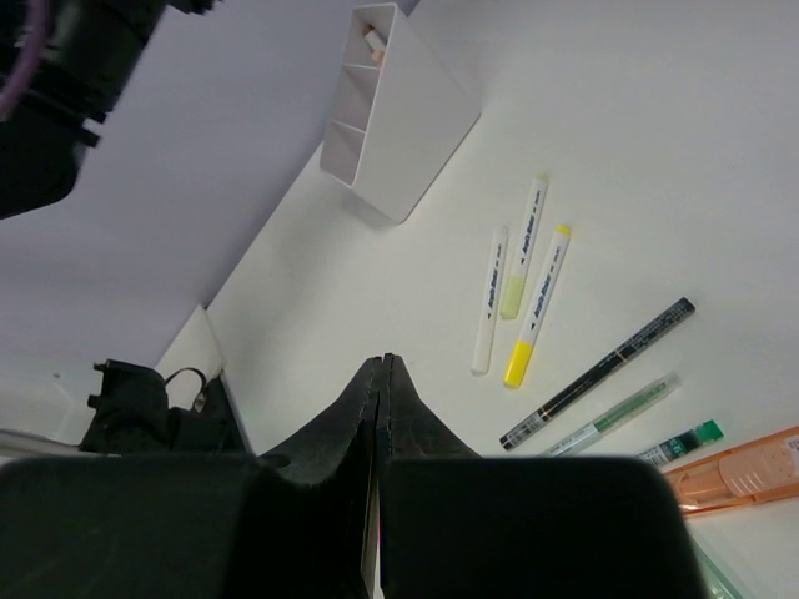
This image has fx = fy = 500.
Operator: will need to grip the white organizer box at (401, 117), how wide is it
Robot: 13.8 centimeters.
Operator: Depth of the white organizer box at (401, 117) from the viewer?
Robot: 44.4 centimeters.
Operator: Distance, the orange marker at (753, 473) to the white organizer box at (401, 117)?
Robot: 36.8 centimeters.
